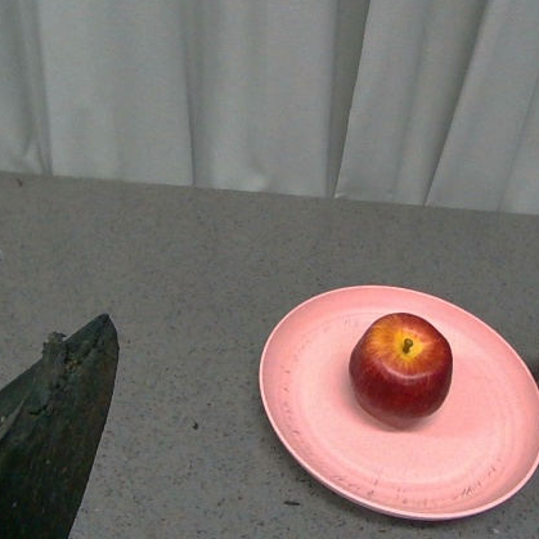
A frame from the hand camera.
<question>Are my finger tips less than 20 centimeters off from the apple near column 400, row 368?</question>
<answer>nope</answer>
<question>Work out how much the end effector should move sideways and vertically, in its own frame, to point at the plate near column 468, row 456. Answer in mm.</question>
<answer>136 millimeters to the right; 273 millimeters down</answer>
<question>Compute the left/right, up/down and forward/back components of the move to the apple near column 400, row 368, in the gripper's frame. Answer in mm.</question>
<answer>79 millimeters to the right; 202 millimeters down; 197 millimeters forward</answer>
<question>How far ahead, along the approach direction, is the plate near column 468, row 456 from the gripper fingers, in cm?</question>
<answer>roughly 17.6 centimeters</answer>
